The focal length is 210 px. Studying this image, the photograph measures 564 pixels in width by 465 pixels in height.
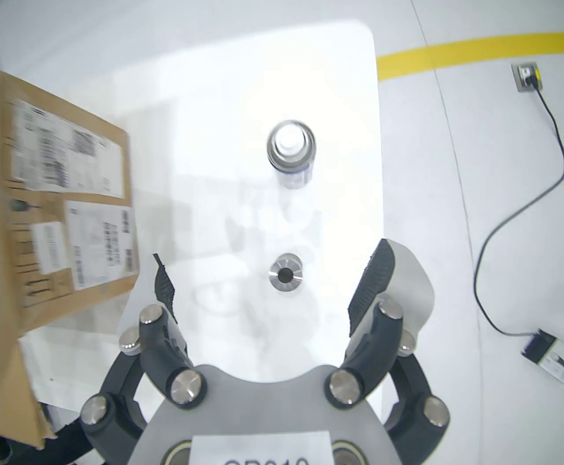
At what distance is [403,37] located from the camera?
74.0cm

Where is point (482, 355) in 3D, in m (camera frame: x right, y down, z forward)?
(0.816, 0.468, 0.743)

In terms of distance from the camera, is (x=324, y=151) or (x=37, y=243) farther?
(x=324, y=151)

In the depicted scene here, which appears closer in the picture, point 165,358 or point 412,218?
point 165,358

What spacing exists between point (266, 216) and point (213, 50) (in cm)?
24.3

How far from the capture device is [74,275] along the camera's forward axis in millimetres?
225

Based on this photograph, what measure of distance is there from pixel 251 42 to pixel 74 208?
299 millimetres

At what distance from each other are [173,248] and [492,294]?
107.9 cm

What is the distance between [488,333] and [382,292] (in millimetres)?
1086

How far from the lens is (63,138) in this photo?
0.689 ft

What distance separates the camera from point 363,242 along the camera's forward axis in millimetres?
273

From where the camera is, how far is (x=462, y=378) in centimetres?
75.8

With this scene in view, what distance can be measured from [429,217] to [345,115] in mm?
702

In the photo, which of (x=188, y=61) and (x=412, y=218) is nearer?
(x=188, y=61)

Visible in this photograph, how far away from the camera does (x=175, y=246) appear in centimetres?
31.4

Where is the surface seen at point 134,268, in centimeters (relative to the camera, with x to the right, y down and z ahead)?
(-20.3, 5.4, 31.6)

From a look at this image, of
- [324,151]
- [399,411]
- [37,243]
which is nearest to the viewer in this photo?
[399,411]

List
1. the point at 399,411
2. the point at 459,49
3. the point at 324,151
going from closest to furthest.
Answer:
the point at 399,411 → the point at 324,151 → the point at 459,49

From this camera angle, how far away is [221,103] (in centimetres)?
28.5

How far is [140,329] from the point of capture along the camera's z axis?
75 millimetres

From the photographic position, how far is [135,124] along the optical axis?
0.306 meters

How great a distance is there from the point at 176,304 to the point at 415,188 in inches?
33.44

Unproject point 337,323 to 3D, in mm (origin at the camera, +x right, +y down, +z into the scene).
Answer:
(89, 124, 286)
